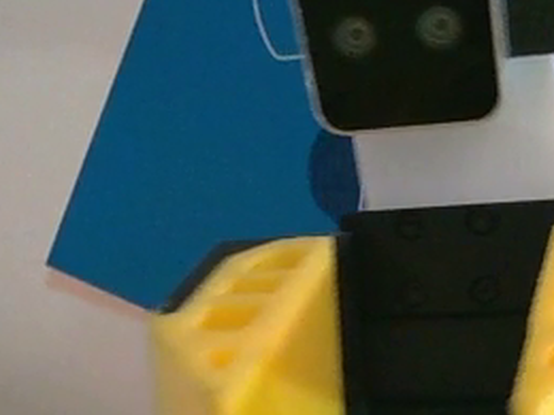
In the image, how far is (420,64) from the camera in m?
0.18

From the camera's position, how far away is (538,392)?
3.97 inches

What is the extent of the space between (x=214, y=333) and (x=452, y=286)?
6.4 cm

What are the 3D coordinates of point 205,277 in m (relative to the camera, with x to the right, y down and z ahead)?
(-0.013, 0.014, 0.165)

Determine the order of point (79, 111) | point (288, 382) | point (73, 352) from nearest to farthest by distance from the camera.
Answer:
point (288, 382) < point (79, 111) < point (73, 352)

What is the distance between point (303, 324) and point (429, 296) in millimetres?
44

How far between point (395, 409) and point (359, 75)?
7.4 cm

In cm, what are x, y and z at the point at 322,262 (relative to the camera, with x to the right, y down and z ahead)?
(0.9, 1.1, 16.4)

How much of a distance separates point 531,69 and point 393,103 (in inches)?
1.19

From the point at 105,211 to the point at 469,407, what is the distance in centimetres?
53.1

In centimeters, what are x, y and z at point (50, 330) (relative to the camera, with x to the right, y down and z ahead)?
(-18.3, 10.2, 70.7)

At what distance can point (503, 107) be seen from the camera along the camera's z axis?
179 millimetres

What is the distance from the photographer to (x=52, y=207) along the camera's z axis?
68.2 cm

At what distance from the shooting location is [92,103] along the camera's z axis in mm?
659

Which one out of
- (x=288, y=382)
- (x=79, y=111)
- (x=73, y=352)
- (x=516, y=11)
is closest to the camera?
(x=288, y=382)

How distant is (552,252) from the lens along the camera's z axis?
0.469 ft

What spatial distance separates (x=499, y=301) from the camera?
0.18 meters

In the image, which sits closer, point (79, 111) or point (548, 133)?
point (548, 133)

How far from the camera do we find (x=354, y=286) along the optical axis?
0.19 metres

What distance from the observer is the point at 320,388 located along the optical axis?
0.16 m

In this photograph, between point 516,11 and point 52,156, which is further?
point 52,156

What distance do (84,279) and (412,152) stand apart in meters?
0.54
